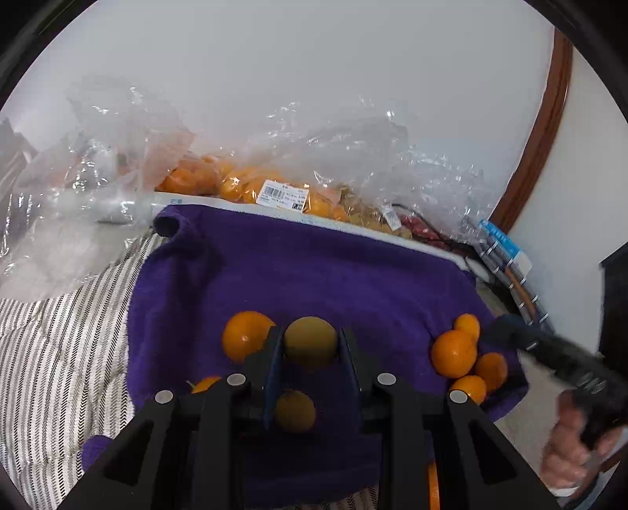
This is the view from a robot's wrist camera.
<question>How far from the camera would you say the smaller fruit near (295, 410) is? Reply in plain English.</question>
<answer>110 mm, roughly.</answer>
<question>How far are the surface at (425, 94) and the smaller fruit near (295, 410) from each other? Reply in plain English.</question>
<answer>Straight line: 484 mm.</answer>
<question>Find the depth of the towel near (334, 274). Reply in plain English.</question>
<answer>233 mm.</answer>
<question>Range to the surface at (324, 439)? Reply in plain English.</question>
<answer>Maybe 117 mm.</answer>
